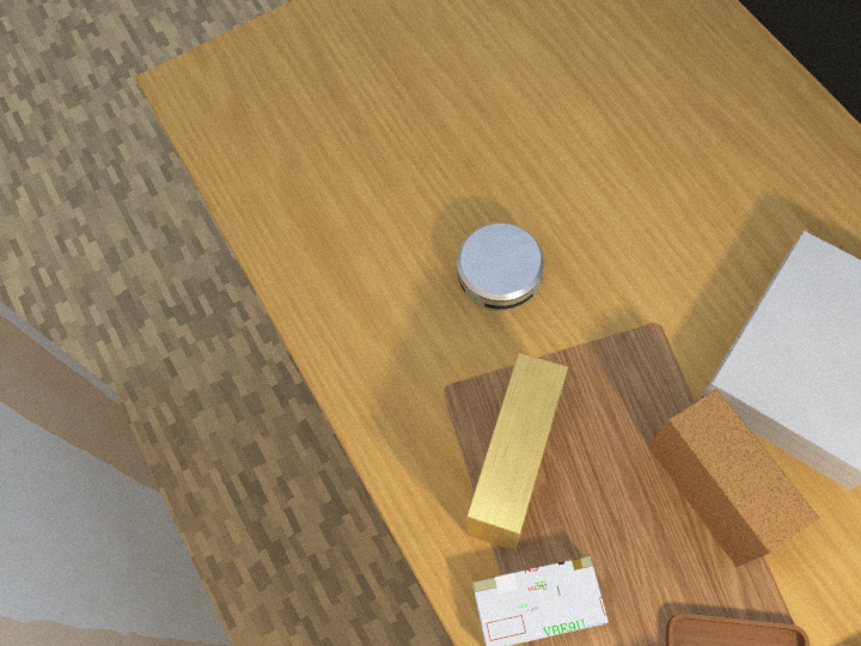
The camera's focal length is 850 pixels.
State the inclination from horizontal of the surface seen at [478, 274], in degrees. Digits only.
0
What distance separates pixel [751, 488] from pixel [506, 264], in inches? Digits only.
11.8
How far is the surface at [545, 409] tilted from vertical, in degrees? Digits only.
90
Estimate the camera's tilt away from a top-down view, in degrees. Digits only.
23
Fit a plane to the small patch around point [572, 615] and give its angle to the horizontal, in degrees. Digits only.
0
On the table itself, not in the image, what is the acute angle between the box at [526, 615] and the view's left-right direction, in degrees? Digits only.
12
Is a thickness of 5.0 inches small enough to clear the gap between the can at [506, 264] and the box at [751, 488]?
yep
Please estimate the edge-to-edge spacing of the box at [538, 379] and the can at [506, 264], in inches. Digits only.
3.1
